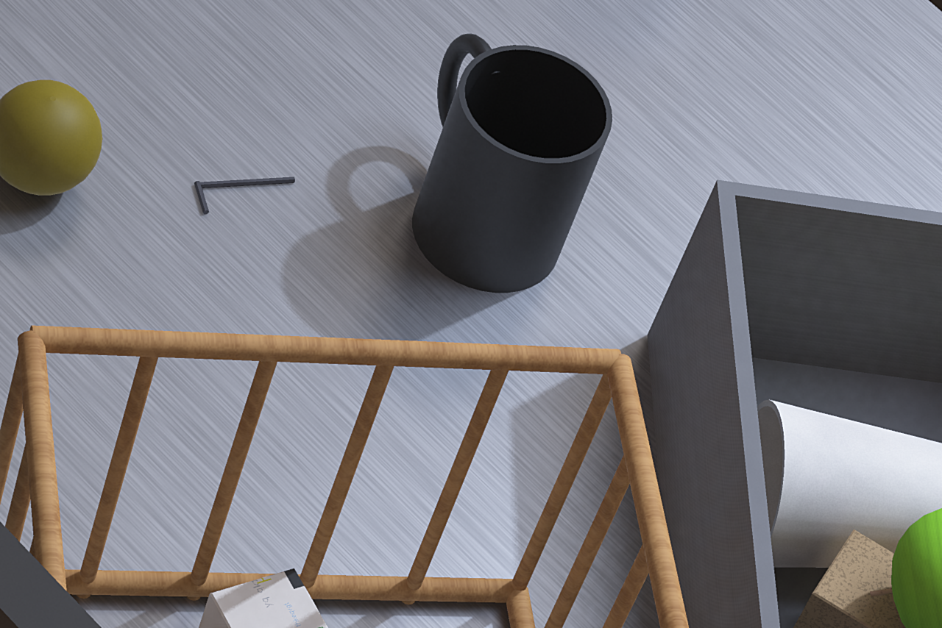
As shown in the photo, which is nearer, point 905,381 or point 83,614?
point 83,614

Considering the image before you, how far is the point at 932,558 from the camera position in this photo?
5.089 ft

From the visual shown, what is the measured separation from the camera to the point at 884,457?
65.14 inches

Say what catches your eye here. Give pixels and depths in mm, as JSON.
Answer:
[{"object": "ball", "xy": [47, 137], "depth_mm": 1691}, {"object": "hex key", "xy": [235, 183], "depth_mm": 1766}]

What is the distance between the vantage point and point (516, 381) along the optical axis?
68.19 inches

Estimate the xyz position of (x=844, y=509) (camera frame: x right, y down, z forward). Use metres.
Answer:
(0.175, 0.091, 1.642)

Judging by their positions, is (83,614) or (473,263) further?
(473,263)

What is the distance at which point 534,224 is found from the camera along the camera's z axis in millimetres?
1728

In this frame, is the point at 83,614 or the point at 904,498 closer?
the point at 83,614

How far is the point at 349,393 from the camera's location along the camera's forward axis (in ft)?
5.580

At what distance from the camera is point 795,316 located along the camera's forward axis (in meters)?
1.752

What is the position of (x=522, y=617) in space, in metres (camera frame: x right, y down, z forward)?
(0.024, 0.141, 1.624)

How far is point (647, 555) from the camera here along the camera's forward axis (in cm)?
144.6

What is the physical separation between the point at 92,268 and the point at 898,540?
411 millimetres

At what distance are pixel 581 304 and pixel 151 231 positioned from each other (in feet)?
0.725

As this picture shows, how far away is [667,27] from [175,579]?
0.494 meters

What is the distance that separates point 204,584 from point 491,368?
0.193 m

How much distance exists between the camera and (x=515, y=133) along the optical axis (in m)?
1.784
